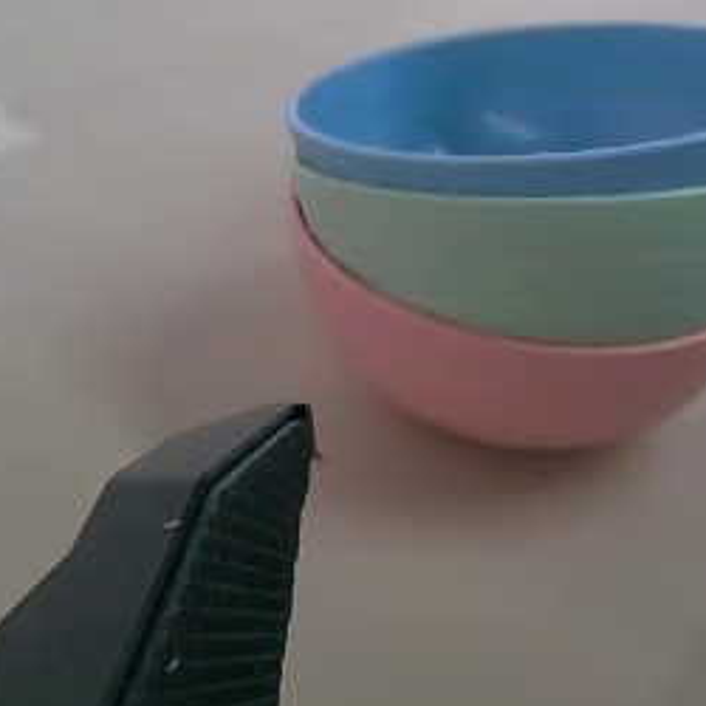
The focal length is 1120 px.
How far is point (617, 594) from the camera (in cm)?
26.1
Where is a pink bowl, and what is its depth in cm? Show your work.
Pixel: (498, 391)
Edges: (321, 310), (704, 384)
Apparent size = √((704 - 321)² + (384 - 310)²) = 390 px
Actual size ≈ 9.6 cm
Distance from the camera = focal length · actual size / apparent size = 1120 · 9.6 / 390 = 27.6 cm
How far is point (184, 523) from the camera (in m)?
0.074
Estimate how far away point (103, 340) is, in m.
0.315
